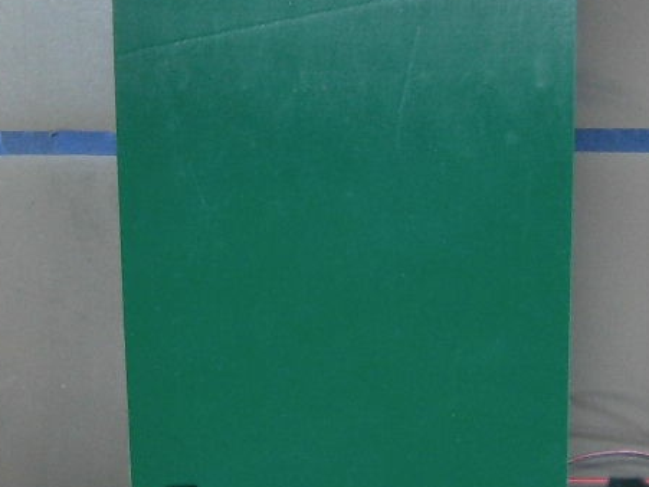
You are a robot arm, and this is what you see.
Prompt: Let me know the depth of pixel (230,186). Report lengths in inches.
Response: 9

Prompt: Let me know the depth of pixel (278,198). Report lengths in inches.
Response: 9

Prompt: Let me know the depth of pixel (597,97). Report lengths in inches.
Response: 11

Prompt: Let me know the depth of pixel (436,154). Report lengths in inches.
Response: 9

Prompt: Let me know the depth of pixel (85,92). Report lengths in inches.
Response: 12

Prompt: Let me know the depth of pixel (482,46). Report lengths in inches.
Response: 8

